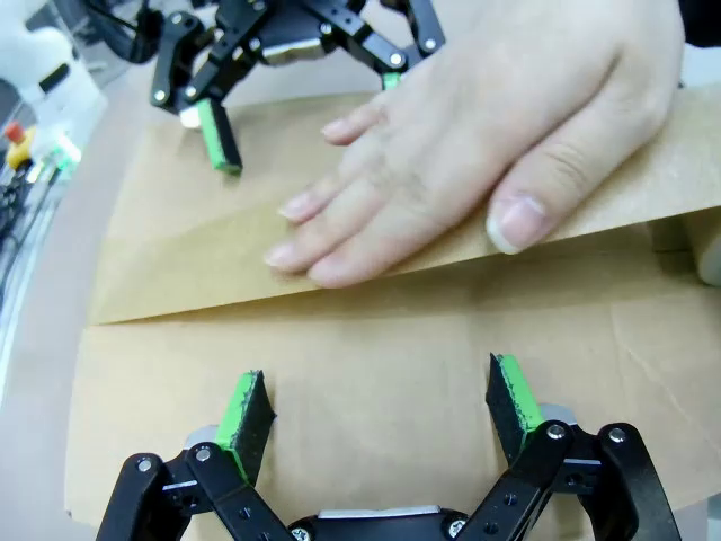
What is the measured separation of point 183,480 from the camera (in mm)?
89

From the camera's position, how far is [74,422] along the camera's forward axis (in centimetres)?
14.9

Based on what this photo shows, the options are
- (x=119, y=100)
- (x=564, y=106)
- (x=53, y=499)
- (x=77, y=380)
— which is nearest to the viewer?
(x=564, y=106)

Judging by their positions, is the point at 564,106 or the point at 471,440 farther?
the point at 471,440

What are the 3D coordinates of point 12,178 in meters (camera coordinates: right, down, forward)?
(-0.655, -0.189, 0.559)

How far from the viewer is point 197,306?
166mm

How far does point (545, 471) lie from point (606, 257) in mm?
117

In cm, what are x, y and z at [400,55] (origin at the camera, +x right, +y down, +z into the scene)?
(2.0, -10.9, 18.1)

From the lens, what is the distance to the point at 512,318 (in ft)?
0.499

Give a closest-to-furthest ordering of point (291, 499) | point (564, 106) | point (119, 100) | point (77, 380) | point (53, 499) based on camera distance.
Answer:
point (564, 106) → point (291, 499) → point (77, 380) → point (53, 499) → point (119, 100)

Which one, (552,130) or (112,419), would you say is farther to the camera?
(112,419)

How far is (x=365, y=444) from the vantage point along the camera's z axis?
138mm

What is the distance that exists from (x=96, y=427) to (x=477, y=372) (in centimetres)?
16.3

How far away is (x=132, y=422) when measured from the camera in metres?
0.147

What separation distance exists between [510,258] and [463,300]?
3.0 centimetres

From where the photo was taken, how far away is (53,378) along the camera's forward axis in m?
0.276

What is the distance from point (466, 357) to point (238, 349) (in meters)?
0.091

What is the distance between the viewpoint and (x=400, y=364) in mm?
152

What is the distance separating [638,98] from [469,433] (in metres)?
0.122

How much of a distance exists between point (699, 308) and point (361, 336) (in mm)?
155

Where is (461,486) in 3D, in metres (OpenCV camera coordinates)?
(0.035, 0.071, 0.125)

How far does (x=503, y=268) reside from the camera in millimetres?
167

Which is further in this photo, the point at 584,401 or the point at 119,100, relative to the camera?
the point at 119,100
